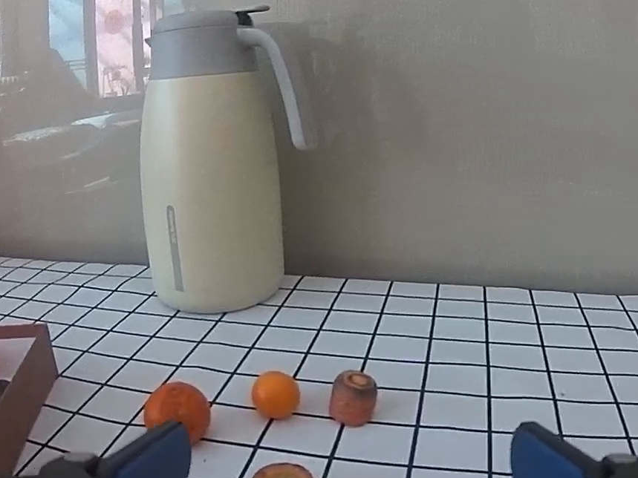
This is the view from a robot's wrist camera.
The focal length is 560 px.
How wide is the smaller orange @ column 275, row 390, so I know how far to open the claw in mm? About 32 millimeters, judging by the image.
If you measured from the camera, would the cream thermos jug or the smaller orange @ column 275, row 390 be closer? the smaller orange
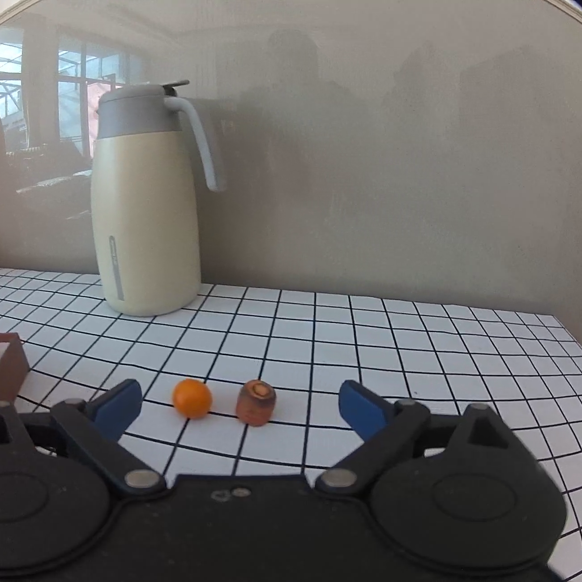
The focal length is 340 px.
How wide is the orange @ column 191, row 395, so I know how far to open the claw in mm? About 32 millimeters, judging by the image.
